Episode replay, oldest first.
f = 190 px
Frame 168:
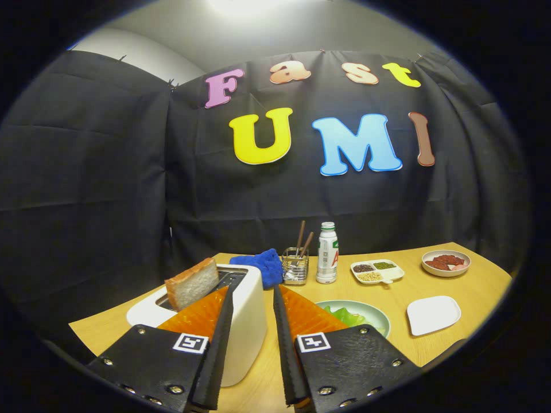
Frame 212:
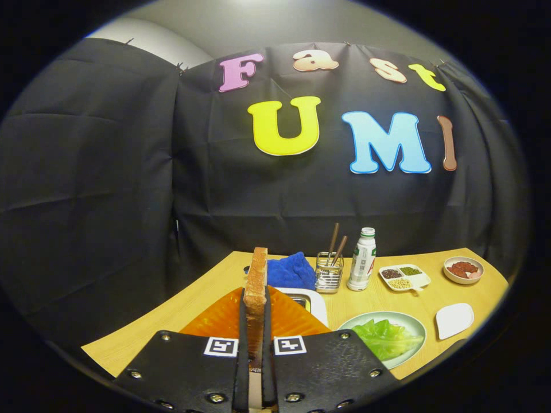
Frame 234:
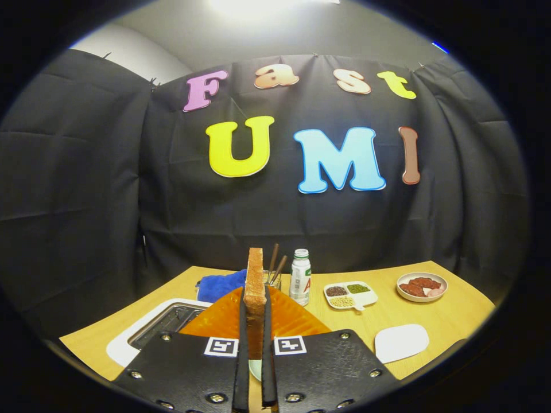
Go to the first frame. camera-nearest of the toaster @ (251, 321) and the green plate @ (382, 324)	The toaster.
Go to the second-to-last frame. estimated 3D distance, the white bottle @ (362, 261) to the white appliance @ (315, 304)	29.5 centimeters.
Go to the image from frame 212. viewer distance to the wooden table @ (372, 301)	39.4 centimeters.
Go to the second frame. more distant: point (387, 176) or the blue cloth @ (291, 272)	Point (387, 176).
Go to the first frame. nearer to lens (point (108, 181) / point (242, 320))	Point (242, 320).
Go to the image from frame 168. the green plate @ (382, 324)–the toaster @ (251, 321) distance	25.3 centimeters.
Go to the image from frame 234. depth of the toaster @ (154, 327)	18.2 centimeters.
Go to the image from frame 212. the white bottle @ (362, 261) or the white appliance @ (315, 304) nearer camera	The white appliance.
